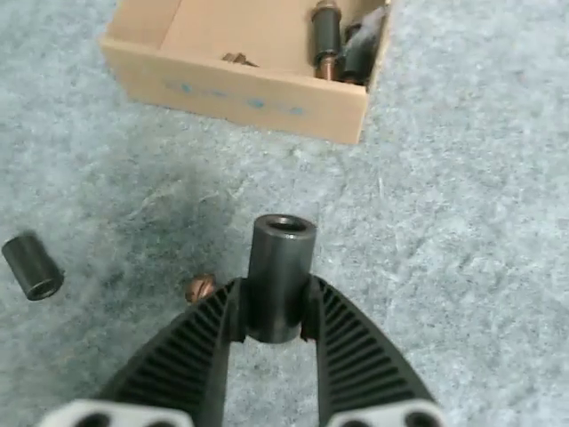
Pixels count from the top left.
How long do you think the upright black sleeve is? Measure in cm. ~4.1 centimeters
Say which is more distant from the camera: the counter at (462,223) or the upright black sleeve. the counter
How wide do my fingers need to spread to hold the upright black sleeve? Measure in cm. ~1.9 centimeters
